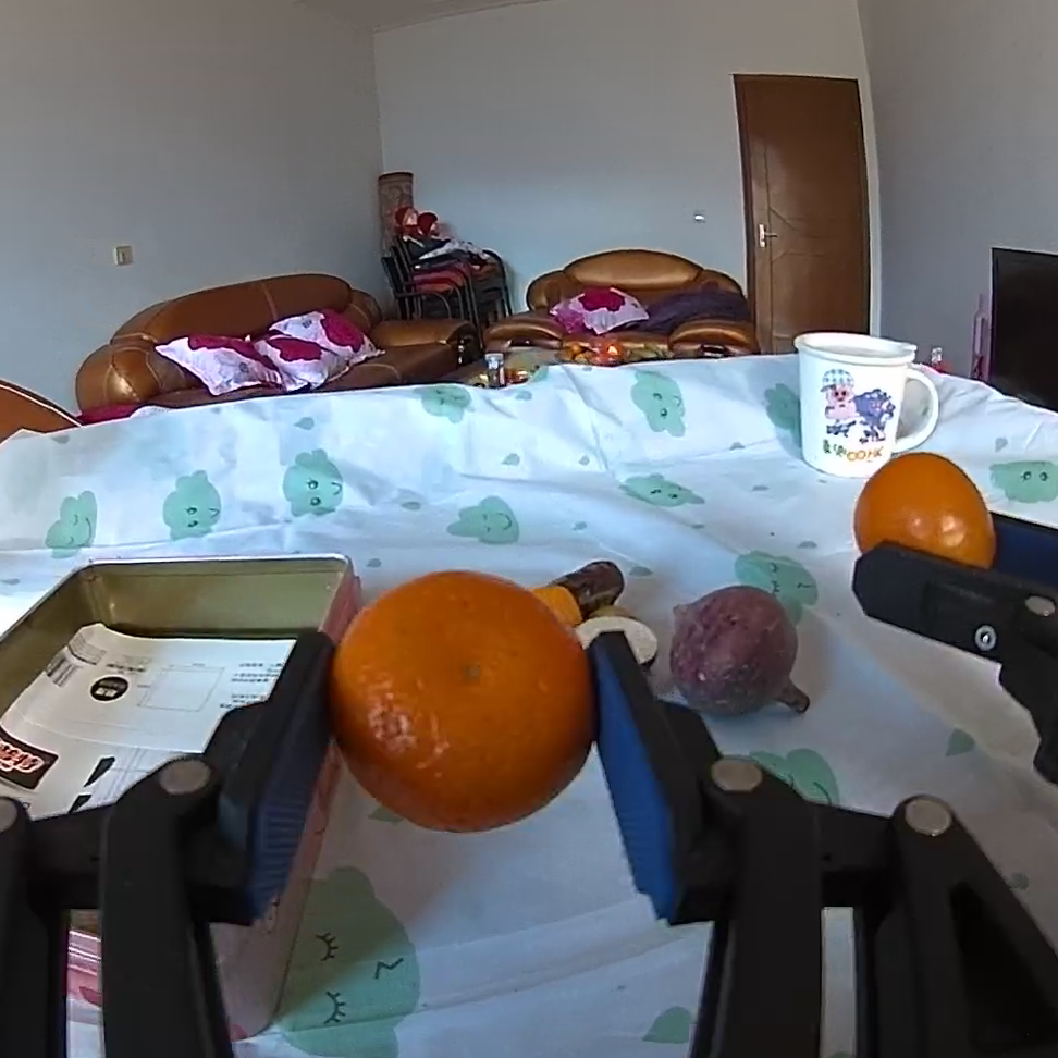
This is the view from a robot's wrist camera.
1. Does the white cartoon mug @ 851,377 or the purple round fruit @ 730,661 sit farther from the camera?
the white cartoon mug
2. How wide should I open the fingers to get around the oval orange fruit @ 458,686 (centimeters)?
4.4 centimeters
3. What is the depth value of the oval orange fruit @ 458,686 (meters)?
0.099 meters
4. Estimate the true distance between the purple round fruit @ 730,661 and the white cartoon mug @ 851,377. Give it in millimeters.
313 millimeters
